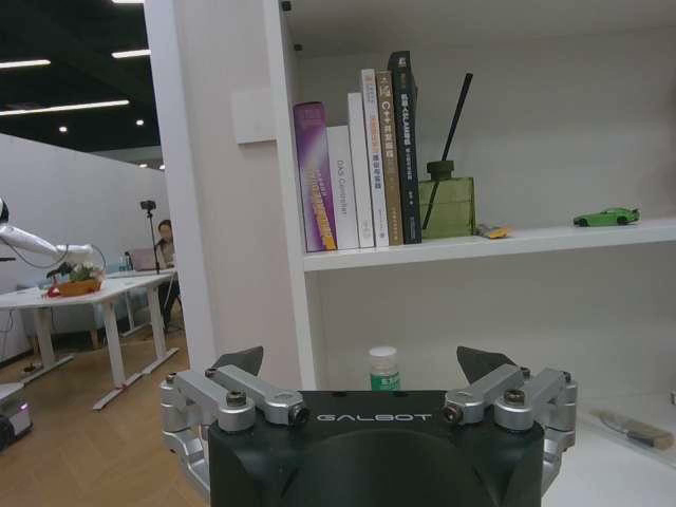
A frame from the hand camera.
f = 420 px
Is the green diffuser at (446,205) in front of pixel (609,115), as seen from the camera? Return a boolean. true
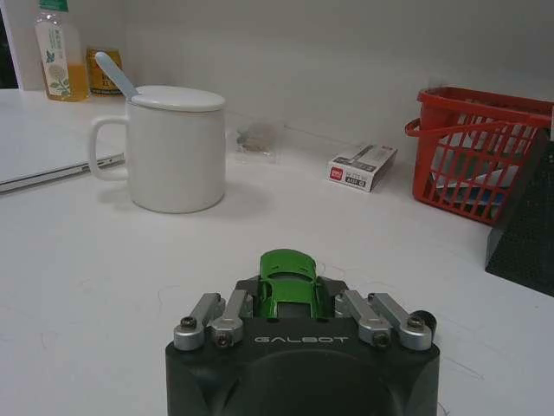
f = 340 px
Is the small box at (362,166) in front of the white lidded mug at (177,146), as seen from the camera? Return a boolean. false
